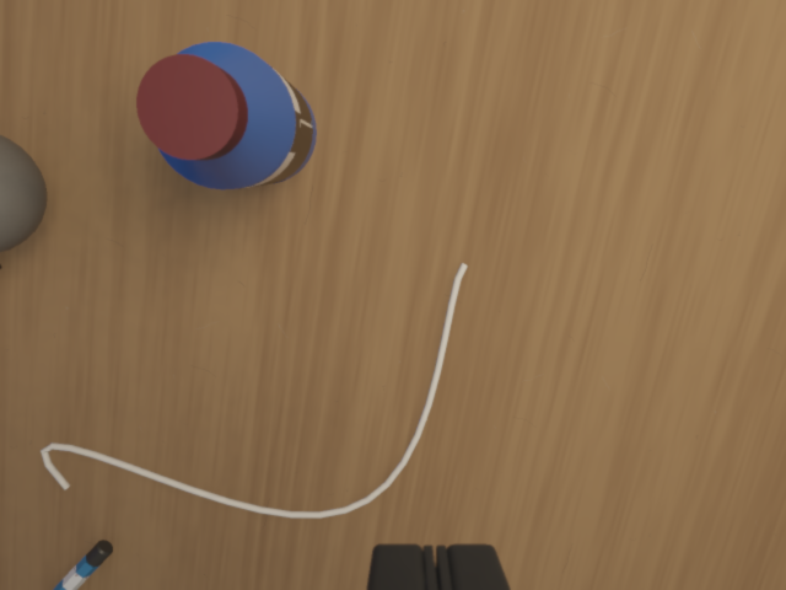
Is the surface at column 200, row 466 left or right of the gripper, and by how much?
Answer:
11.1 cm to the left
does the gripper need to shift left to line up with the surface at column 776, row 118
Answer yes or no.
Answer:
No
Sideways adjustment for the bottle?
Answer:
5.7 cm to the left
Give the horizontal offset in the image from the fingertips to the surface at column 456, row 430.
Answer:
2.8 cm to the right
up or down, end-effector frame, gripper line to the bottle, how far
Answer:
8.6 cm up
